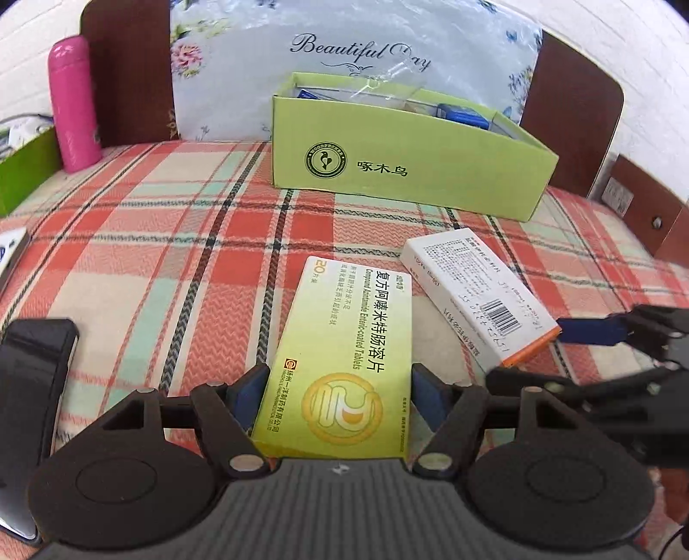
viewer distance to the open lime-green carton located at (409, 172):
0.272 meters
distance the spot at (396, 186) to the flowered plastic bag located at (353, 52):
0.198 meters
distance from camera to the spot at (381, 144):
0.251 meters
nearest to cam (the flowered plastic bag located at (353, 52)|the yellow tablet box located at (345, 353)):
the yellow tablet box
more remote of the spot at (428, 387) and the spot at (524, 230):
the spot at (524, 230)
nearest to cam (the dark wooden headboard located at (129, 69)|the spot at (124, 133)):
the dark wooden headboard located at (129, 69)
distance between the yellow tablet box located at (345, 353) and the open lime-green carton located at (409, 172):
0.197 meters
